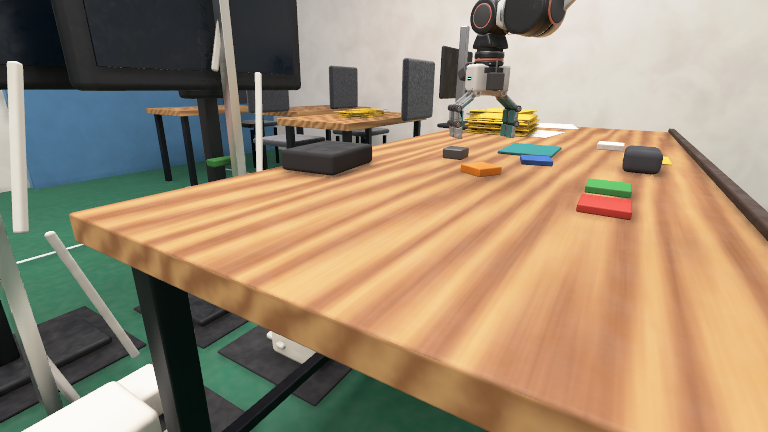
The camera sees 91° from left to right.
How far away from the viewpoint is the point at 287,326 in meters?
0.38

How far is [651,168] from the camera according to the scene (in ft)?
3.04

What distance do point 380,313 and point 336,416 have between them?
38.54 inches

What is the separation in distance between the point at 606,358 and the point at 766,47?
13.289 feet

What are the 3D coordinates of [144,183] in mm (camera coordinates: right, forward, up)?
(-2388, 3809, 324)

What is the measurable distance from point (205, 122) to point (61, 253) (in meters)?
0.69

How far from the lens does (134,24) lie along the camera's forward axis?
119.5 cm

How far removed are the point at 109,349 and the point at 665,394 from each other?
172.4 cm

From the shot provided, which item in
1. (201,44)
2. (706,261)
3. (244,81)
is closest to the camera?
(706,261)

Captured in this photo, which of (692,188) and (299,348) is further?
(299,348)

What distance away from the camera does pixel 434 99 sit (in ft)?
14.46

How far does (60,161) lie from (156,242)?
427.8 cm

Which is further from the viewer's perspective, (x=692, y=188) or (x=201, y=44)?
(x=201, y=44)

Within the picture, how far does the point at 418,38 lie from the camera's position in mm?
4312

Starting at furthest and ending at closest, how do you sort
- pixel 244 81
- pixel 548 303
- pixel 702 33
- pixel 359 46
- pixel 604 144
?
1. pixel 359 46
2. pixel 702 33
3. pixel 244 81
4. pixel 604 144
5. pixel 548 303

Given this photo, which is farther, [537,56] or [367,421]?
[537,56]

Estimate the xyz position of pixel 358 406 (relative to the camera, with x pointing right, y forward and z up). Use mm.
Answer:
(-80, 1204, -600)

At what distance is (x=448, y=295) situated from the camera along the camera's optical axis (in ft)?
1.26

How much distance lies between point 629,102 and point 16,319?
166.55 inches

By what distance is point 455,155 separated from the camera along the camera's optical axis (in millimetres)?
1089

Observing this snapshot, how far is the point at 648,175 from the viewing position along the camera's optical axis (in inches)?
36.68

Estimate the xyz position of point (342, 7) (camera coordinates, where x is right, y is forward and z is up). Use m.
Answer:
(-0.511, 4.704, 2.568)

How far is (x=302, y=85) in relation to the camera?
5.36m
